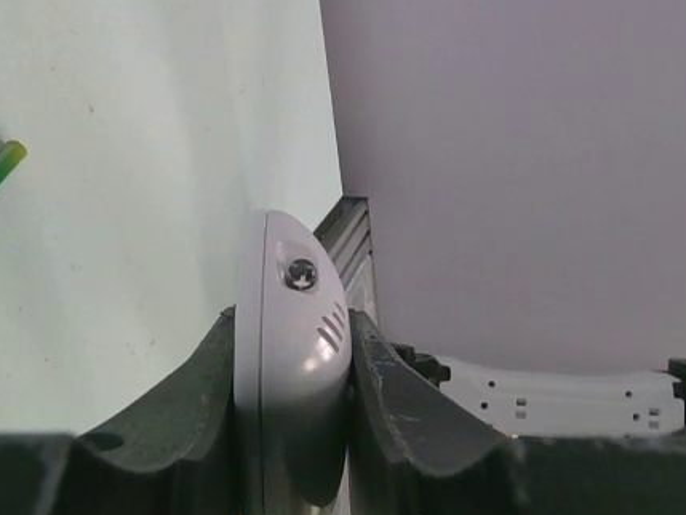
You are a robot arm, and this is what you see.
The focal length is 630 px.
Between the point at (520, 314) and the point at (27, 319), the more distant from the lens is the point at (520, 314).
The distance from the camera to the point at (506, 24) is 26.5 in.
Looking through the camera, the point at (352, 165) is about 31.8 in away.
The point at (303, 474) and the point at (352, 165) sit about 28.3 in from each other.
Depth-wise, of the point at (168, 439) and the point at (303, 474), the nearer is the point at (168, 439).
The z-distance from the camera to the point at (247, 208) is 20.3 in.
